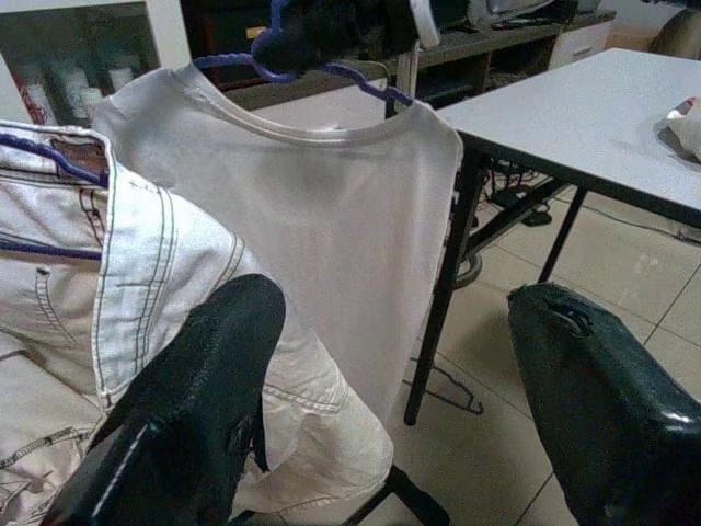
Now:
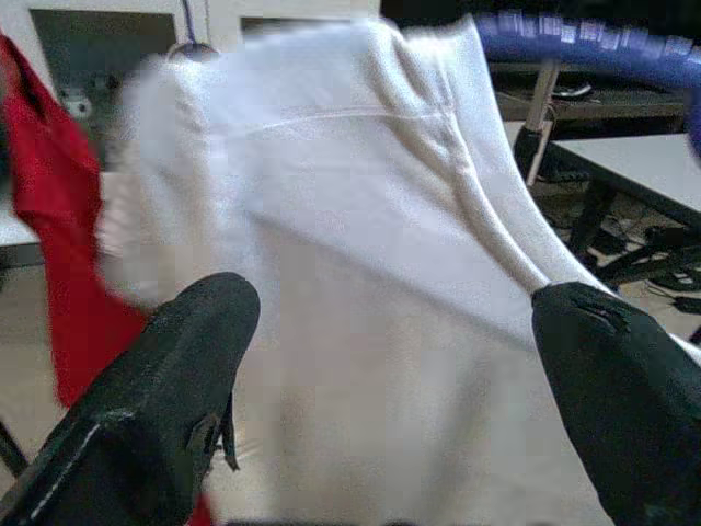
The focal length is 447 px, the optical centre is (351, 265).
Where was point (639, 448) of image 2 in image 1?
on the gripper
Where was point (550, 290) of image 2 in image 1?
on the gripper
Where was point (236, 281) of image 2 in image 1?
on the gripper
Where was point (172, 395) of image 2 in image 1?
on the gripper
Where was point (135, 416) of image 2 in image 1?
on the gripper
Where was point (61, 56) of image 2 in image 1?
out of view
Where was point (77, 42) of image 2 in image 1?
out of view
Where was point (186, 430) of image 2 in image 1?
on the gripper
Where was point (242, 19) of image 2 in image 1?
out of view
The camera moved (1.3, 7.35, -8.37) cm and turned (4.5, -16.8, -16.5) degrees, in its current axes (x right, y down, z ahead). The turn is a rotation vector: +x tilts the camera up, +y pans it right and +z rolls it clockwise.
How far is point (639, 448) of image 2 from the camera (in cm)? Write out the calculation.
Match in image 1: it moves with the camera, so can't triangulate
Depth ≈ 6.6 cm
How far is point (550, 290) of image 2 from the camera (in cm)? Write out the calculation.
Match in image 1: it moves with the camera, so can't triangulate
Depth ≈ 9.2 cm
